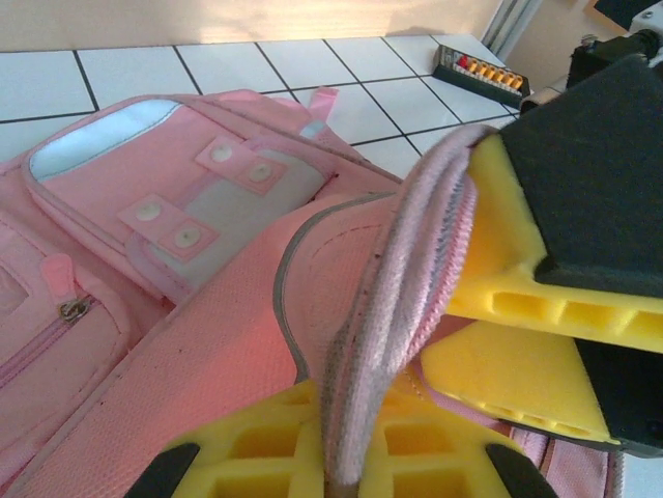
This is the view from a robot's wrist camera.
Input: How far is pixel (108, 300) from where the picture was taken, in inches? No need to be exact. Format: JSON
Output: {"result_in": 10}
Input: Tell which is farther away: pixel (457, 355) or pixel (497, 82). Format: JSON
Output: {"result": "pixel (497, 82)"}
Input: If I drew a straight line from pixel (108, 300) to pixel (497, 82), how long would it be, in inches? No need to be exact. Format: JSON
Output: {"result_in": 22}
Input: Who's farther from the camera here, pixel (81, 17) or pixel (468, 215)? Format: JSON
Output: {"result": "pixel (81, 17)"}
